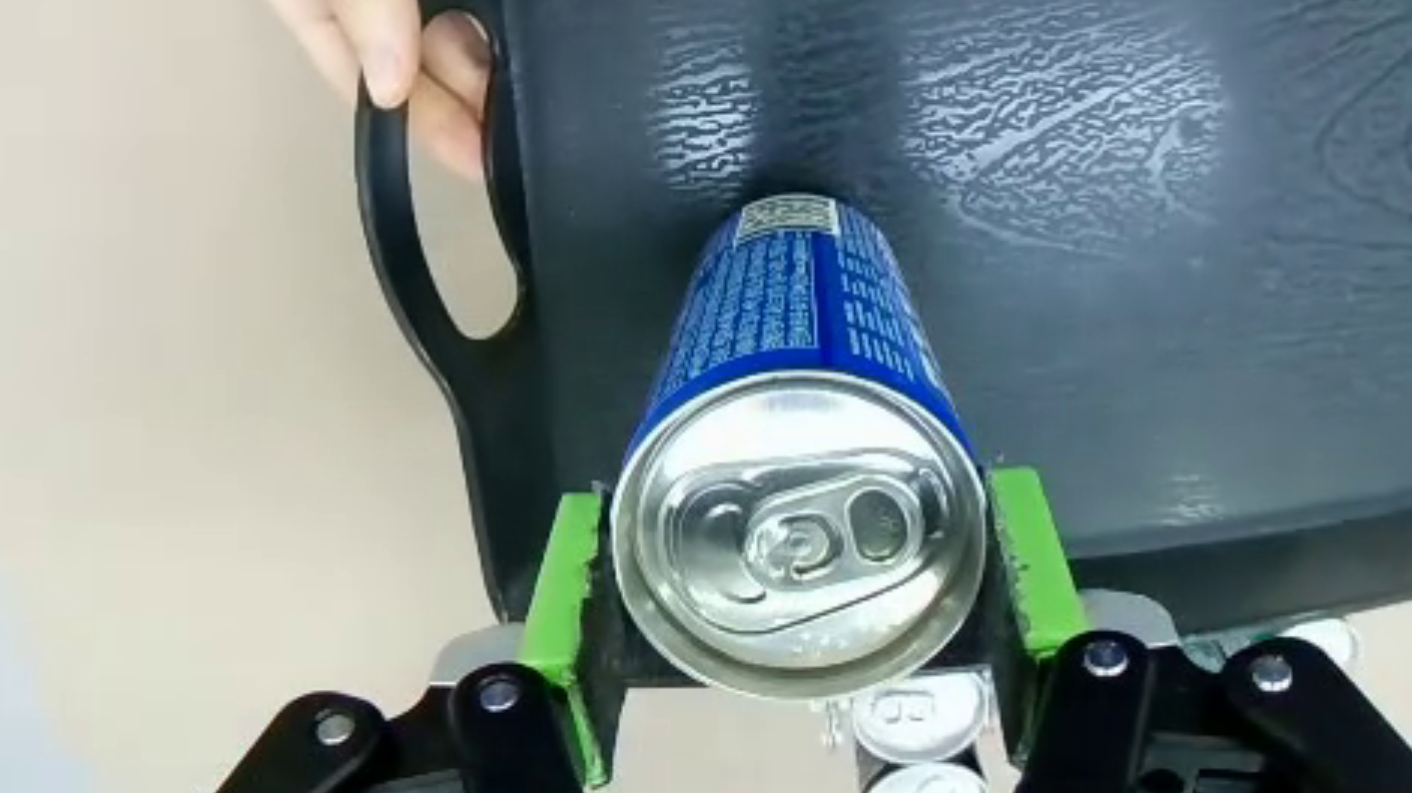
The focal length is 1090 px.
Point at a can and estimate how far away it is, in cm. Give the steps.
Pixel: (800, 494)
Opposite edges: (651, 401), (985, 512)
Apparent span = sqrt((985 - 651)^2 + (512 - 401)^2) = 352 px
Real span: about 4.3 cm
Distance from the camera = focal length * real span / apparent span = 1090 * 4.3 / 352 = 13.3 cm
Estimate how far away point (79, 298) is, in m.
0.49
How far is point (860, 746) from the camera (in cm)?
39.6
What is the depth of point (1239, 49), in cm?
27.7
